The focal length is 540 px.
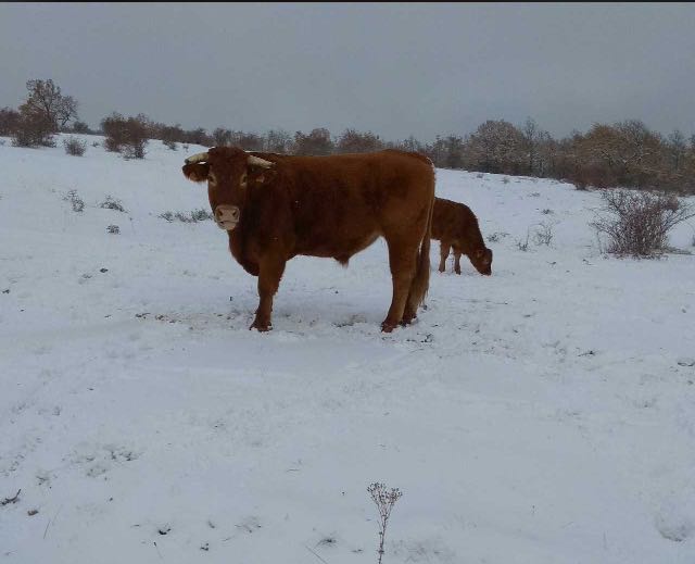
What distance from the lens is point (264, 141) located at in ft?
130

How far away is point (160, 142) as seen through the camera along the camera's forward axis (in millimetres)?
25375

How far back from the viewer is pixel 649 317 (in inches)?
241

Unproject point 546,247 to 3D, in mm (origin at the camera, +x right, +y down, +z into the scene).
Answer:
(4664, -813, 12539)

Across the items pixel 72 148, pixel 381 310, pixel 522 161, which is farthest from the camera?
pixel 522 161

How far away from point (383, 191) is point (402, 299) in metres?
1.18

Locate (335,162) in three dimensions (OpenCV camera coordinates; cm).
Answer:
(-14, -132, 591)

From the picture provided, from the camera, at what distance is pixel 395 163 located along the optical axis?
19.0 feet

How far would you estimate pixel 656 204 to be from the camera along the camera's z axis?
11477 millimetres

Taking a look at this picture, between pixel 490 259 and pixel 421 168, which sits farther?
pixel 490 259

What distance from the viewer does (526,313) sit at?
637 centimetres

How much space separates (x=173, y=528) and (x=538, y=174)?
40224mm

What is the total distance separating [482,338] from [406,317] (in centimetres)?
95

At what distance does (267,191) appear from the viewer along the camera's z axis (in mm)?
5625

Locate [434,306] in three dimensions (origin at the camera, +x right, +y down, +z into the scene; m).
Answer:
(1.10, 0.32, 6.77)

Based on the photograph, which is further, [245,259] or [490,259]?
[490,259]

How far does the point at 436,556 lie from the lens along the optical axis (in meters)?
2.38

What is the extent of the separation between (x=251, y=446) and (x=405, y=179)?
3.48 m

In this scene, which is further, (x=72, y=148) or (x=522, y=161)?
(x=522, y=161)

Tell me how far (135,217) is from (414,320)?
338 inches

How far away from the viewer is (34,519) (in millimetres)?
2572

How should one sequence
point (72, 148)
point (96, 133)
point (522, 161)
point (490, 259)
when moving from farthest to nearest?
point (522, 161) → point (96, 133) → point (72, 148) → point (490, 259)

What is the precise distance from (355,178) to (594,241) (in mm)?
10082
